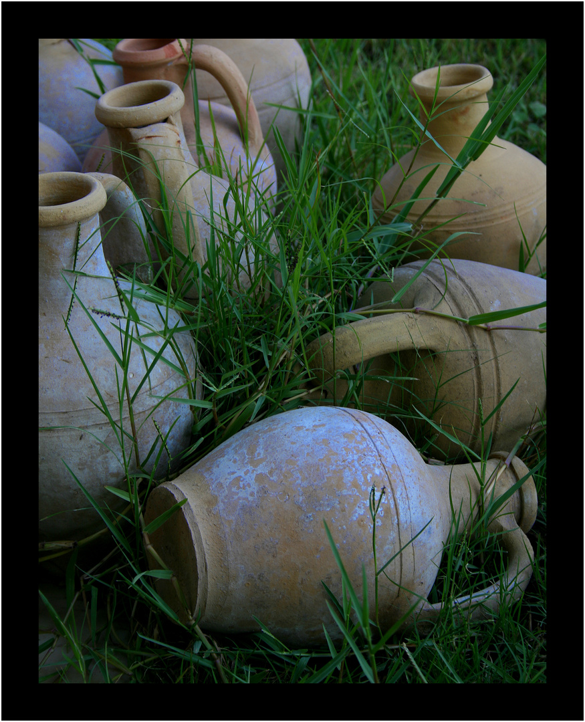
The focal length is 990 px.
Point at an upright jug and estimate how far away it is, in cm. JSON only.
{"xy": [101, 366], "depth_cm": 91.2}
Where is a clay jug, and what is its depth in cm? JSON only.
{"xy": [286, 534], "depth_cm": 84.1}
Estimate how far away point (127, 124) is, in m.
0.993
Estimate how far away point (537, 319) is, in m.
1.032
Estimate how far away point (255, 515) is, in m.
0.847
